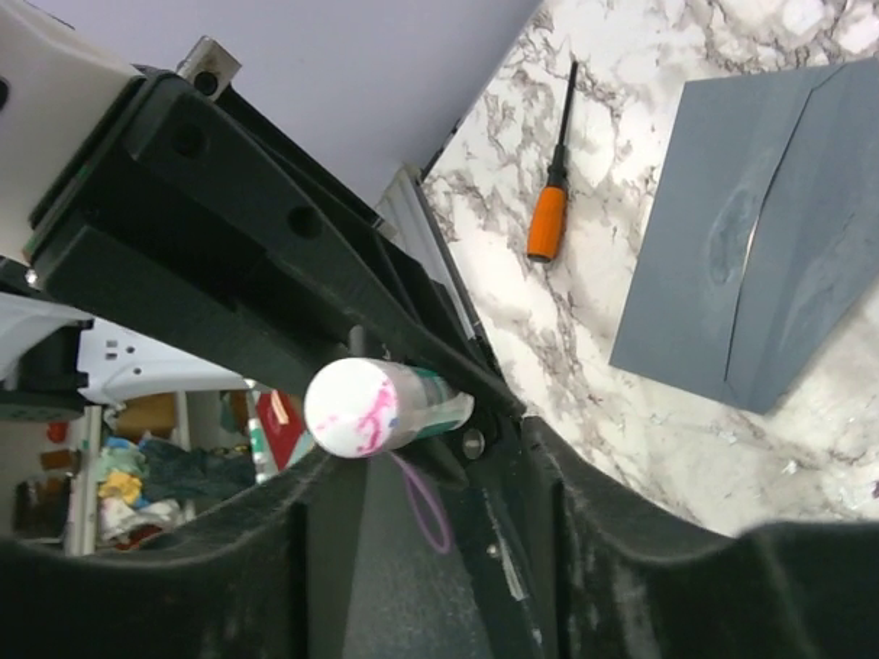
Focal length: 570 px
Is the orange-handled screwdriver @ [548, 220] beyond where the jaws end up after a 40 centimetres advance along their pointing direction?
nope
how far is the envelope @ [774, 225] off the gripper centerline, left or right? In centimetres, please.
20.4 centimetres to the right to line up with the envelope @ [774, 225].
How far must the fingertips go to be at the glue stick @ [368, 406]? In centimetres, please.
The fingertips are 4.2 centimetres from the glue stick @ [368, 406].
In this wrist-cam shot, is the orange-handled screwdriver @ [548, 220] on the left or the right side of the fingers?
Right, as far as I can tell.
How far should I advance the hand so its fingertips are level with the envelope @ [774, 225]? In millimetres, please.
Approximately 214 millimetres.
